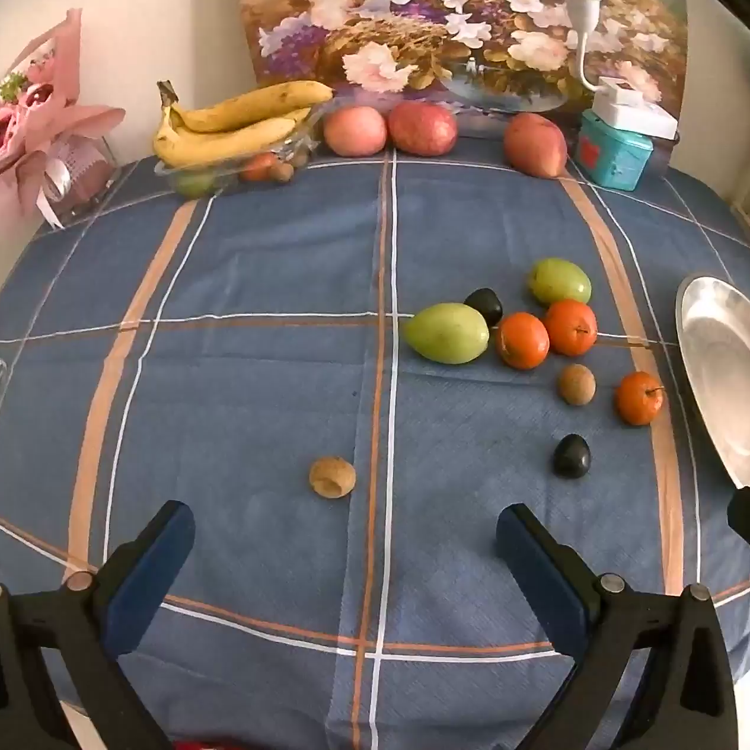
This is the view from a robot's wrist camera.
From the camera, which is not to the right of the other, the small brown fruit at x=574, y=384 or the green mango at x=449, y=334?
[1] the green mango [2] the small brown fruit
[1] the green mango

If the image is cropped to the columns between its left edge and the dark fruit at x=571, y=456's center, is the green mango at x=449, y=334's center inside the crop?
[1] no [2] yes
[2] yes

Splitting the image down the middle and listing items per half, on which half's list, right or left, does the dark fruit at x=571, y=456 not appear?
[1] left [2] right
[1] left

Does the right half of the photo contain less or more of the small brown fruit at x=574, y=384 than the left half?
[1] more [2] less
[1] more

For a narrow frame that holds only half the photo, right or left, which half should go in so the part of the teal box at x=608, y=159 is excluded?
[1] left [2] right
[1] left

